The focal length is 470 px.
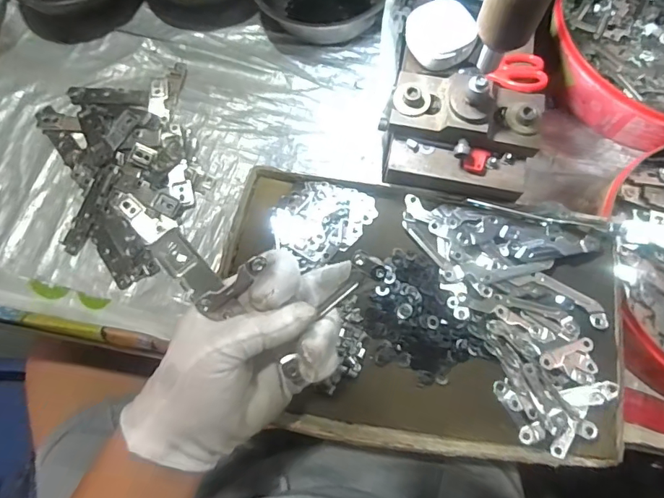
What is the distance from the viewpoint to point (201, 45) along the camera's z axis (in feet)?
1.717

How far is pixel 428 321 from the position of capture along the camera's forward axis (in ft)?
1.207

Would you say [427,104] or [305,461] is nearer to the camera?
[427,104]

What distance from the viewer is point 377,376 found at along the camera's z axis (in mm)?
366

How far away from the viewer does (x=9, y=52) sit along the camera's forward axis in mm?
535

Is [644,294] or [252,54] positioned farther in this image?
[252,54]

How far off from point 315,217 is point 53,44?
39.6 centimetres

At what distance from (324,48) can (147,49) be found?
201 millimetres

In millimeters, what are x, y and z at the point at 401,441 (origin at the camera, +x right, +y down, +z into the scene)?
(50, 134, 347)

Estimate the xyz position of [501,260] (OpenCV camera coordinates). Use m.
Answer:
(0.139, 0.008, 0.377)

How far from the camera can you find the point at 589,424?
34.0 cm

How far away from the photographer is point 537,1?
224mm

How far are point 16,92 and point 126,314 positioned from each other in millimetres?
284

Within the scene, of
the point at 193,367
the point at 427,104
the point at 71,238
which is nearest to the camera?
the point at 193,367

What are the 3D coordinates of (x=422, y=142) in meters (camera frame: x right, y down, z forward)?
(0.074, -0.087, 0.371)

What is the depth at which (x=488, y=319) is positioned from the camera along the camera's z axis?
37.0cm

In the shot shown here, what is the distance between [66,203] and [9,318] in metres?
0.116

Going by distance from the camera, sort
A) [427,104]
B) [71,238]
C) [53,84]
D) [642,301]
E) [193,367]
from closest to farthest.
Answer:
[193,367]
[427,104]
[642,301]
[71,238]
[53,84]

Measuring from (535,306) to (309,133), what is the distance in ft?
0.928

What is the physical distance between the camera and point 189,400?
26.9cm

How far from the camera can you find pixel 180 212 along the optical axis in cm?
47.5

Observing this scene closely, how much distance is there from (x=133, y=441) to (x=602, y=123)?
19.62 inches

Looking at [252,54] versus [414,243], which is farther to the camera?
[252,54]
